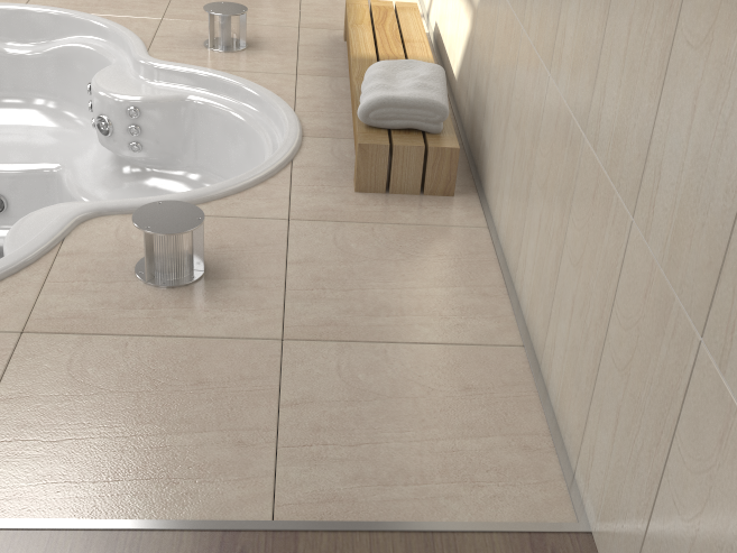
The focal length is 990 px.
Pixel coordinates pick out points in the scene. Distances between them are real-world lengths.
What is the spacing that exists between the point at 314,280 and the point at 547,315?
0.54 meters

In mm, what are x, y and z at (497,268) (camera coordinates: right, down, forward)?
(298, -18, 2286)

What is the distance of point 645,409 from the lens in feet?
4.49

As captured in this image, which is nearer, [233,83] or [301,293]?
[301,293]

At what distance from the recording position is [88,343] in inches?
76.3

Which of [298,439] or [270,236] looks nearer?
[298,439]

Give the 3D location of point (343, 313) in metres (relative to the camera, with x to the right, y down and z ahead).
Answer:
(-0.05, 0.08, 2.09)

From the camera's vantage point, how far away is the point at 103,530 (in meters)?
1.54

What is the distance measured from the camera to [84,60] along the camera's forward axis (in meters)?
3.56

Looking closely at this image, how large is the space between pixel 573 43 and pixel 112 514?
44.3 inches

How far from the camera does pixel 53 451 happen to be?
168cm

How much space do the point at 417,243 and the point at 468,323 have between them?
0.34 metres

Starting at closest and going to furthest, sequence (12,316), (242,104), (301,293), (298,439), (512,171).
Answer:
(298,439)
(12,316)
(301,293)
(512,171)
(242,104)

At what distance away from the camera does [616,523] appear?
1477mm

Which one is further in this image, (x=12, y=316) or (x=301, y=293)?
(x=301, y=293)

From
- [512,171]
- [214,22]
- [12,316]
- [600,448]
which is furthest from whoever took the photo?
[214,22]

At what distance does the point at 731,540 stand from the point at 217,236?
1.50 meters

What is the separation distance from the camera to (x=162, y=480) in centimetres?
164

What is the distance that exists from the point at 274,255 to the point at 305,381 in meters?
0.47

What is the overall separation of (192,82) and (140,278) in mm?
1235

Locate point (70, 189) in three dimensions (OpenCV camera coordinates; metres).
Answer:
(-0.99, -0.29, 3.34)

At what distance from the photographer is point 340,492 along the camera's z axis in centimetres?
164

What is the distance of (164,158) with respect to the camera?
10.7 feet
